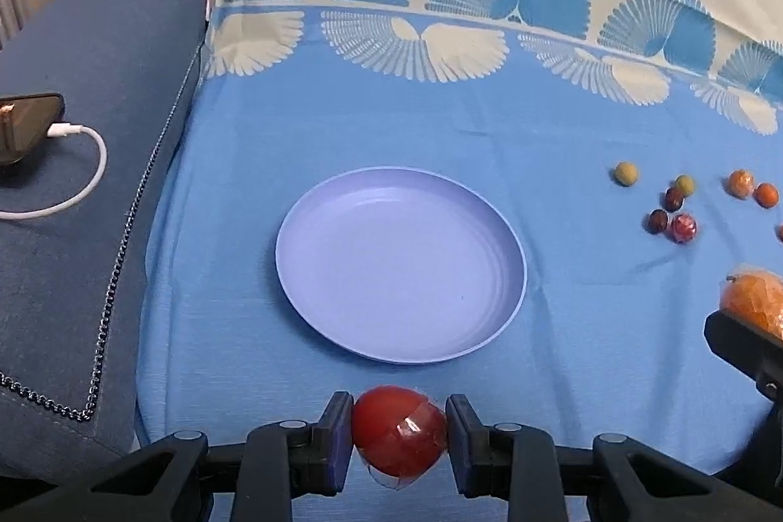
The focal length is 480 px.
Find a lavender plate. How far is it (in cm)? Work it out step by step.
Pixel: (400, 264)
Edge pixels: (279, 228), (520, 303)
Size in pixels = sqrt((520 - 279)^2 + (303 - 228)^2) = 252 px
Real size: about 20.1 cm
Depth = focal length * real size / size in pixels = 480 * 20.1 / 252 = 38.3 cm
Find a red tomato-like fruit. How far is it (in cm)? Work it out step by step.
Pixel: (394, 435)
Edge pixels: (360, 456), (435, 406)
Size in pixels = sqrt((435 - 360)^2 + (456 - 406)^2) = 90 px
Real size: about 2.7 cm
Depth = focal length * real size / size in pixels = 480 * 2.7 / 90 = 14.4 cm
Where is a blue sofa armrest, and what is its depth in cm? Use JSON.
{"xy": [41, 257], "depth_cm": 22.2}
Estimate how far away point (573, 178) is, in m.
0.50
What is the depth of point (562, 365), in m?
0.36
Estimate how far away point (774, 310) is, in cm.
13.8
